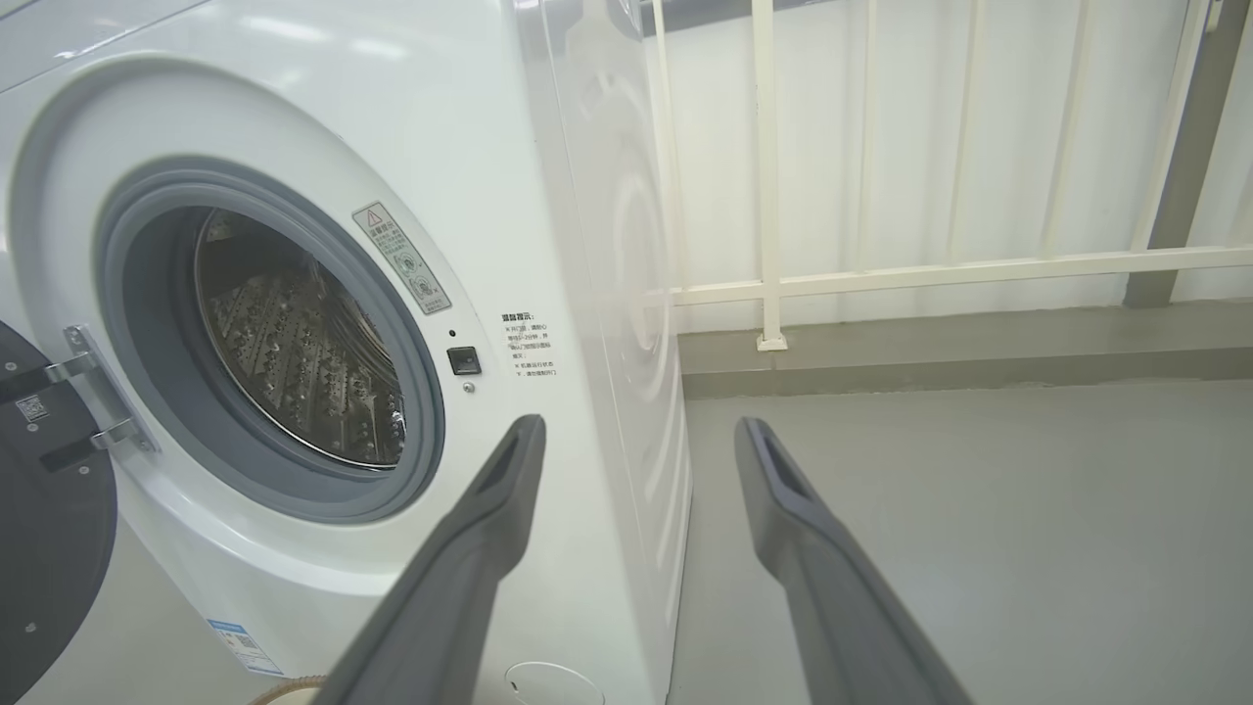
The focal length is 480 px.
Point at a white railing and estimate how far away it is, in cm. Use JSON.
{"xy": [1137, 258], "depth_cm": 98.9}
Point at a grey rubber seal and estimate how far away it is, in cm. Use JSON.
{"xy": [285, 476], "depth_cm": 50.8}
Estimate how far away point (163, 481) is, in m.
0.508
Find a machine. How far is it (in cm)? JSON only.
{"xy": [333, 241], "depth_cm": 33.5}
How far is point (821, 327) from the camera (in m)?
1.341
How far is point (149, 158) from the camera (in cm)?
33.7
